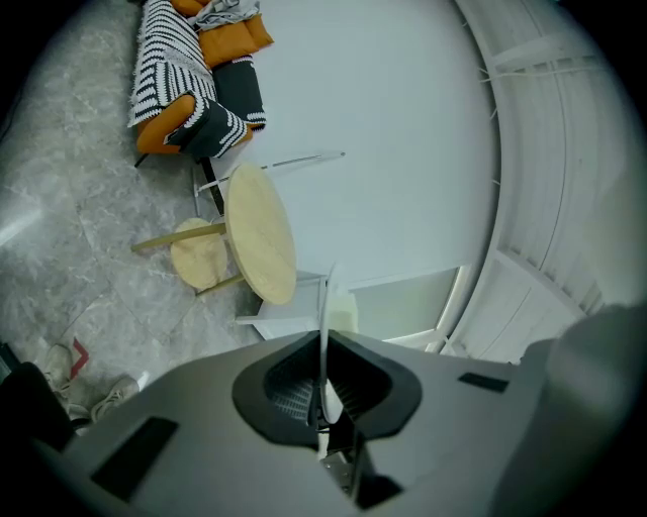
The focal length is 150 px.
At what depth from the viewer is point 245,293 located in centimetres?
133.1

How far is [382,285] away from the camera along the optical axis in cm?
164.3

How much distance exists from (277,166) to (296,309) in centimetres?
108.9

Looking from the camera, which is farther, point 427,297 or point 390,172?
point 427,297

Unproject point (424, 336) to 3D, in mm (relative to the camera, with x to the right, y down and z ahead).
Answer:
(1763, 1391, 2226)

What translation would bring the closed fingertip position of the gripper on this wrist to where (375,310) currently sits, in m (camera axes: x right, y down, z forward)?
(0.664, 0.632, 1.759)

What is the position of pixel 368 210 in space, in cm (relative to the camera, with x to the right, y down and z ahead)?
(34.7, -37.0, 113.0)

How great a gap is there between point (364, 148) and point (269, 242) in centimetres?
92.3

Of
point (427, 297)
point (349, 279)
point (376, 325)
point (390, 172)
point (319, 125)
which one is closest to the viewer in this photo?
point (319, 125)

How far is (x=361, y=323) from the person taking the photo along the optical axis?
6.608 feet

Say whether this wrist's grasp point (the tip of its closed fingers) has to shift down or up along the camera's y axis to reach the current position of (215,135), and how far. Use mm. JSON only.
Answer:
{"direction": "up", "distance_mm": 669}

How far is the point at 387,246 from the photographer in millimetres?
1283

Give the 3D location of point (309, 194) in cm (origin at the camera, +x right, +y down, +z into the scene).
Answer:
(-10.3, -47.1, 107.3)

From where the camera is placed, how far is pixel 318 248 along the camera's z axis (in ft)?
4.266

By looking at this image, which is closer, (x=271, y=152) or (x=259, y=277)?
(x=259, y=277)

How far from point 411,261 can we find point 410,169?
829mm

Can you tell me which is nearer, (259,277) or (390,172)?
(259,277)

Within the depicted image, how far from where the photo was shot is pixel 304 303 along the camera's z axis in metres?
1.206

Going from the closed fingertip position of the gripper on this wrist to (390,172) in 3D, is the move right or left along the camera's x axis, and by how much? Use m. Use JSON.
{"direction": "right", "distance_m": 0.481}

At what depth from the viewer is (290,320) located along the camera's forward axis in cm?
108.6

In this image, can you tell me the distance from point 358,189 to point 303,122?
0.605 meters

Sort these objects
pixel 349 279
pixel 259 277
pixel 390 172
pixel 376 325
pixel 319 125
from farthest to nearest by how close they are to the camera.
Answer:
1. pixel 376 325
2. pixel 349 279
3. pixel 390 172
4. pixel 319 125
5. pixel 259 277

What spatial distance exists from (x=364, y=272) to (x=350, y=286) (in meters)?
0.213

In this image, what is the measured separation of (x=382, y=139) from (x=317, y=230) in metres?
0.835

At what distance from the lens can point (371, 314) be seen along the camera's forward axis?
6.255ft

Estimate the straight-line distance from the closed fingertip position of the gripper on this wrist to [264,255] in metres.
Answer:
0.426

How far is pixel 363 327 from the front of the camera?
2.065 m
